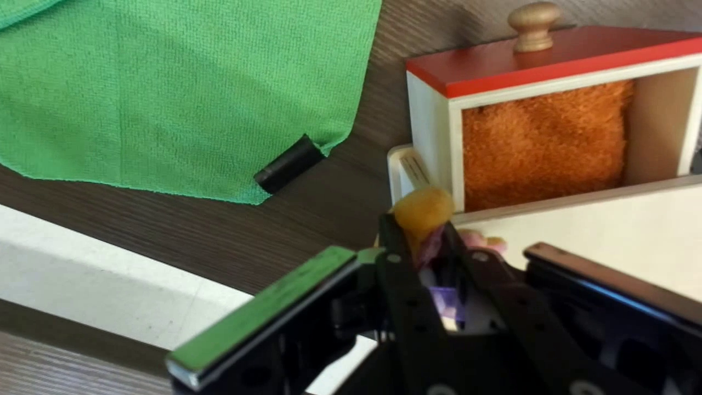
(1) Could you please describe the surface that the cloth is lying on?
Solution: A dark brown, wood-look surface
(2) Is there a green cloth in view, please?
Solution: Yes, there is a green cloth in view.
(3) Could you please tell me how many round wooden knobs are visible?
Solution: One knob
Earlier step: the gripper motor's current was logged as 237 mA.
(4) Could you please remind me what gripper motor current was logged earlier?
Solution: 237 mA
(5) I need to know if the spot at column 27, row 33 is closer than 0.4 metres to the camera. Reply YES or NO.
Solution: YES.
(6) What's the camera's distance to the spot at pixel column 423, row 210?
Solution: 0.159 metres.
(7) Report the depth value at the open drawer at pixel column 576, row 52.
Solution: 0.183 metres.
